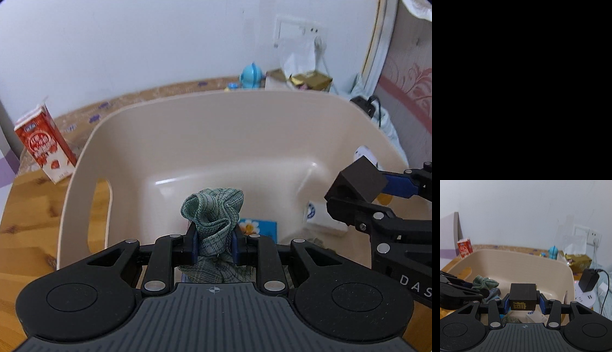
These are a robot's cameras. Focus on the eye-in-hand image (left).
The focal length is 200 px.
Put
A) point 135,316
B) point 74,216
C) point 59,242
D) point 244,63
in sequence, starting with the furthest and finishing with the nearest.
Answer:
point 244,63
point 74,216
point 59,242
point 135,316

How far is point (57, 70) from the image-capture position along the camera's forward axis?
1.087 ft

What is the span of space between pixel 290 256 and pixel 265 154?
19.7cm

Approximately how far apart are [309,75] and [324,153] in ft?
0.683

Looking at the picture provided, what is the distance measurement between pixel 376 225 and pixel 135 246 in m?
0.128

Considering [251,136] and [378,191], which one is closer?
[378,191]

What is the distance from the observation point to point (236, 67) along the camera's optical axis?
1.549 feet

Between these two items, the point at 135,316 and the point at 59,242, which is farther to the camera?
the point at 59,242

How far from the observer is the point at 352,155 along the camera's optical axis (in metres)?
0.220

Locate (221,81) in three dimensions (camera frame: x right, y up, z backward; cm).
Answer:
(1.2, 23.7, -47.1)

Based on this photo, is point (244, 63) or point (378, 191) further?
point (244, 63)

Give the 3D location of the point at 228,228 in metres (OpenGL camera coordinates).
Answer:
(0.008, -0.033, -0.126)

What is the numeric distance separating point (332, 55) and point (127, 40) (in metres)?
0.581

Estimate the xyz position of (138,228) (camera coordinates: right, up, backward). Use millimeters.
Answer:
(-93, -63, -227)

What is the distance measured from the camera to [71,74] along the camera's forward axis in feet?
1.168

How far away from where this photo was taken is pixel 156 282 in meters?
0.062

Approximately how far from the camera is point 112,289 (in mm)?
53

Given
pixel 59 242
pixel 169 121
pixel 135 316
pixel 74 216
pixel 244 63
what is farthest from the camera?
pixel 244 63

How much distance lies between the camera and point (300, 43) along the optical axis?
33.5 cm

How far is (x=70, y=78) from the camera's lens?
14.28 inches

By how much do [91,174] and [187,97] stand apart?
0.120m

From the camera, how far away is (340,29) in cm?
40.3

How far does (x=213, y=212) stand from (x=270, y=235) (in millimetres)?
96
